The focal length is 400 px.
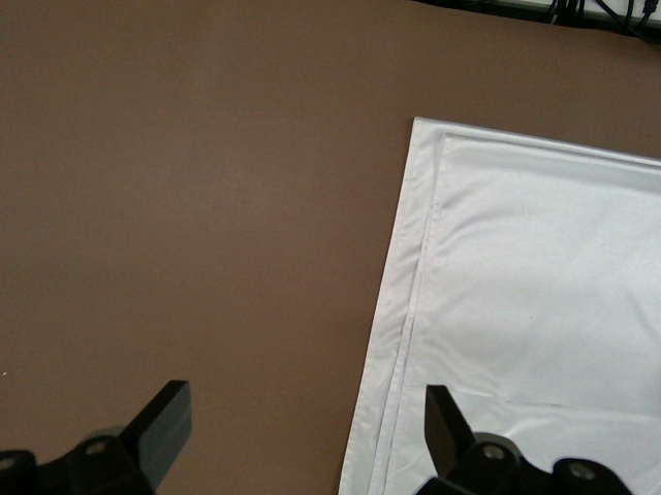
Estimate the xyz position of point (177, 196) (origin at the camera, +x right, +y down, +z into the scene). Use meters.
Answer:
(-0.219, -0.078, 0.558)

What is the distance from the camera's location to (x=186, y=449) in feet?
1.898

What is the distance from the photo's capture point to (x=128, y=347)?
57.2 cm

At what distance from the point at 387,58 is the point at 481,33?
0.431ft

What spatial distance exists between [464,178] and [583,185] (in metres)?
0.163

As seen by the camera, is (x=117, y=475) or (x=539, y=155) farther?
(x=539, y=155)

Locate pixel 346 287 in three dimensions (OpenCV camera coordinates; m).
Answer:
(0.018, 0.049, 0.561)

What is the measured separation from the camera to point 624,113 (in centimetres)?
53.9

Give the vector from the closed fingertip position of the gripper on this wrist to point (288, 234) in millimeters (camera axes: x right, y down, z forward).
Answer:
(-52, -86, 394)

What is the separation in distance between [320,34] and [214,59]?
15.0 cm

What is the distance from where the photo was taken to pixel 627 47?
1.756 ft

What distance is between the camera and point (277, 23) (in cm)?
54.2

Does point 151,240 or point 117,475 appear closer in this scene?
point 117,475

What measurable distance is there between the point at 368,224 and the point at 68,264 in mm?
430

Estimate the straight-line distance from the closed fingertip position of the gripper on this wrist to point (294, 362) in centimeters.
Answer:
41.8

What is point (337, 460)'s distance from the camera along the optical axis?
0.575 m

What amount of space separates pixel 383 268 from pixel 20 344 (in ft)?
1.757

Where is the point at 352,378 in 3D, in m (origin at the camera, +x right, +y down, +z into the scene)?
(0.027, 0.181, 0.568)

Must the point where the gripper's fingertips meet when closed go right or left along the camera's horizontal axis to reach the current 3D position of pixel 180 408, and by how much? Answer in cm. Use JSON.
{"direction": "left", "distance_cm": 4.5}

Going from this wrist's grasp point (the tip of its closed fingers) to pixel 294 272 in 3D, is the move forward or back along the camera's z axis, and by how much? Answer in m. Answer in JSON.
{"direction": "forward", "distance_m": 0.397}

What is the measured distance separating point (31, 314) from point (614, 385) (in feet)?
2.744

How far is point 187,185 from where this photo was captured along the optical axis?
55.7 centimetres

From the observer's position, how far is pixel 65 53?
0.550 metres

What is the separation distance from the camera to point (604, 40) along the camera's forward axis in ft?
1.757

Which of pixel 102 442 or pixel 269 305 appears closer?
pixel 102 442
